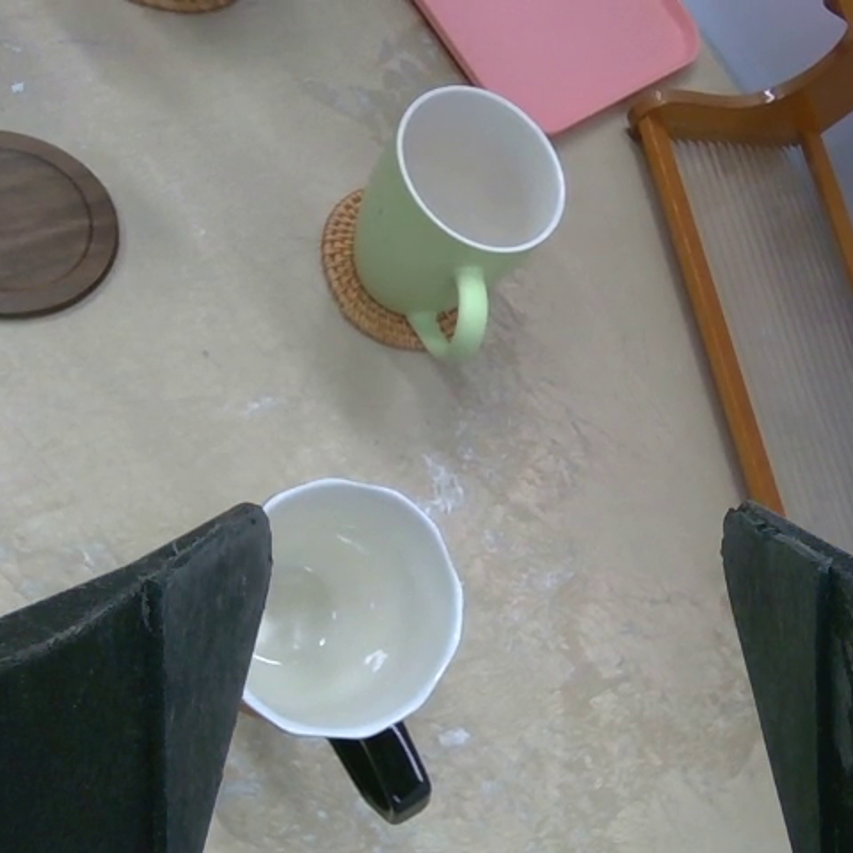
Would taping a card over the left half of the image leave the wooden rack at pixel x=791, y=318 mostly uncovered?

Yes.

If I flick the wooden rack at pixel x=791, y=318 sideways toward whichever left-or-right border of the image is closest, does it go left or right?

Right.

